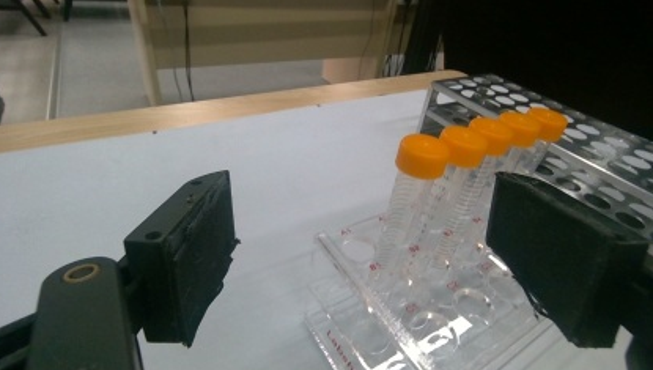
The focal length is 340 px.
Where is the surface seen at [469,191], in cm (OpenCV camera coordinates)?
(7.5, 0.3, 17.8)

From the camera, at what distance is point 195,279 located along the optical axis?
0.239ft

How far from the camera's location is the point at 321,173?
33.0cm

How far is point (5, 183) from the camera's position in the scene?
0.878 feet

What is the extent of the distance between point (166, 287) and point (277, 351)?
0.14 meters

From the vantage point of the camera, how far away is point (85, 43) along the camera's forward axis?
2.59 m

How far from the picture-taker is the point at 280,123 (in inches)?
15.81

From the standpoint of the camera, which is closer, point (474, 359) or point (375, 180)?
point (474, 359)

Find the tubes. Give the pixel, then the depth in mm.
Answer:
(424,155), 138 mm

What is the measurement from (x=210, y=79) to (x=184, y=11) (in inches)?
38.26

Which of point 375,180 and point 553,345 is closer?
point 553,345

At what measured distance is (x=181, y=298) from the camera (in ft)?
0.22

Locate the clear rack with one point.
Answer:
[370, 334]

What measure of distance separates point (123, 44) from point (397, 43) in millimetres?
2149

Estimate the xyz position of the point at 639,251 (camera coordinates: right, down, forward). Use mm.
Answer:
(59, 12, 64)

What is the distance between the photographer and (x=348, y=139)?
0.39m

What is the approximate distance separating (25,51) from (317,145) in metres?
2.96

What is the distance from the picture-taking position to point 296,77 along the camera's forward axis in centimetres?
243.0

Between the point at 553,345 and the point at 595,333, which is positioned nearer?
the point at 595,333
